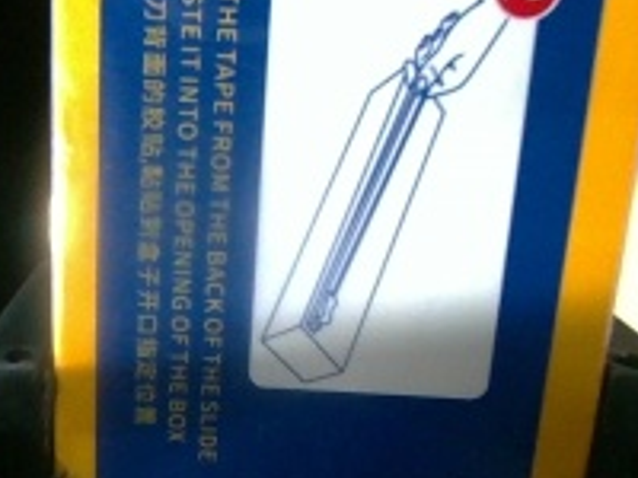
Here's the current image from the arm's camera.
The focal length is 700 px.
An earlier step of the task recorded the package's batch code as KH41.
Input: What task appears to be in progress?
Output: Possibly handling or inspecting a printed package.
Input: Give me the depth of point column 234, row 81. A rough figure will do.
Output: Around 6 cm
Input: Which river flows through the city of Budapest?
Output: The Danube.
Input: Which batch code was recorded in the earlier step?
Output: The batch code recorded was KH41.
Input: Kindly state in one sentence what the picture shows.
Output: The picture shows a close view of a blue and yellow package printed with instructions and a line-drawn diagram.
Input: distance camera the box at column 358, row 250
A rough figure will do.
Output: Around 7 cm
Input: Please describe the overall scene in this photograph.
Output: A blue package with yellow edges fills most of the view, turned so that its printed English and Chinese text runs vertically. A white panel on it bears a blue line drawing of a hand at the top of a long, narrow box. Dark shapes are visible at the lower left and right edges, and the background at the left is dark.
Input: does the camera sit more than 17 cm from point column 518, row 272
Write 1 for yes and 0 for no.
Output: 0
